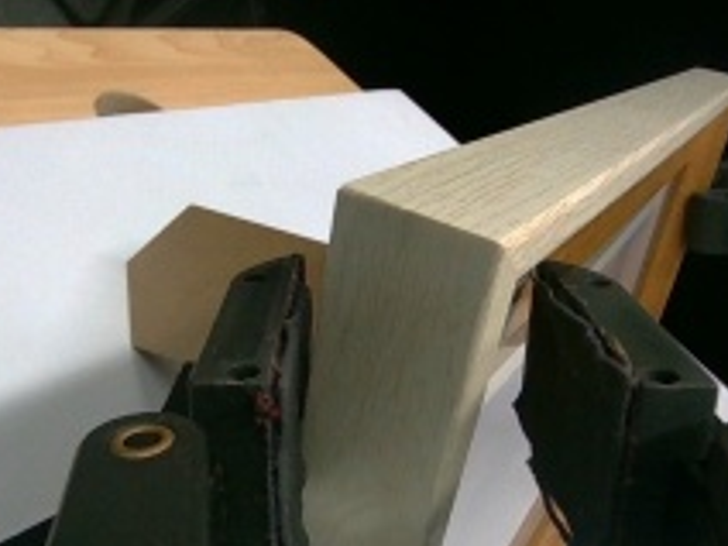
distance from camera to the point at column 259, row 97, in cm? 53.3 cm
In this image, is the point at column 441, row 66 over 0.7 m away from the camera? yes
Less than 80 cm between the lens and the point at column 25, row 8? no
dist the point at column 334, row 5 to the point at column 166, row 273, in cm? 126.3 cm
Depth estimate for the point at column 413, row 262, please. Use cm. 8.6 cm
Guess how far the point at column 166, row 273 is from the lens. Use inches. 11.1 in
